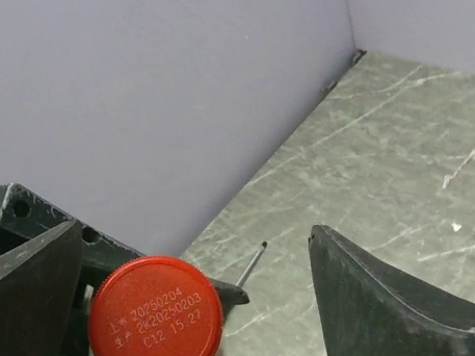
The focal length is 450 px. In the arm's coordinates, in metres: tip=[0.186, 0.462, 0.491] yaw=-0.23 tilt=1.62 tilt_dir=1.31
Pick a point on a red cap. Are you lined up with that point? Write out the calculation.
Red cap: at (156, 324)
Spot straight below the gripper: below the picture
Error right in the picture ≈ -0.010 m
Error up in the picture ≈ -0.030 m (as if seen from straight overhead; perspective puts the point's pixel above the landing spot)
Picture right, in the arm's axes = (cos(yaw), sin(yaw)) = (cos(-0.23), sin(-0.23)) = (0.974, -0.228)
Picture up, in the arm's axes = (-sin(yaw), cos(yaw)) = (0.228, 0.974)
Move = error right * picture right + error up * picture up = -0.010 * (0.974, -0.228) + (-0.030) * (0.228, 0.974) = (-0.017, -0.027) m
Target = tip + move = (0.186, 0.462) + (-0.017, -0.027) = (0.169, 0.435) m
Length of the move = sqrt((-0.017)^2 + (-0.027)^2) = 0.032 m
Lined up (within 0.02 m)? 0.032 >= 0.02, so no
